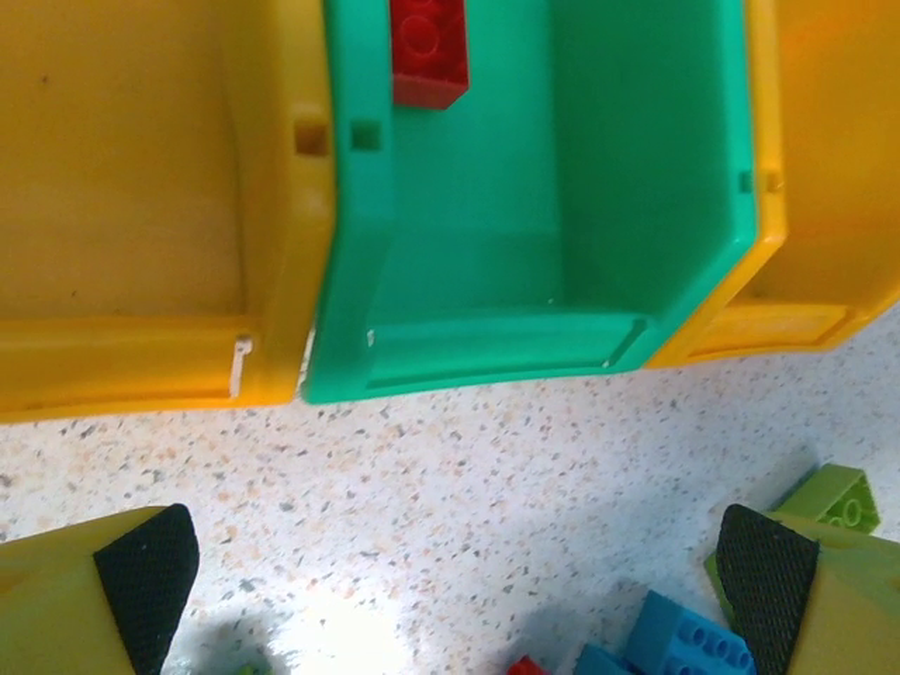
[request] The direction from the green bin seen at [477, 352] to the red brick seen at [428, 49] in the image: down or up?
a: down
b: up
[reply] b: up
[request] quick one: gripper goes right, does it move toward the red brick seen at [428, 49]?
a: No
b: Yes
[reply] a: No
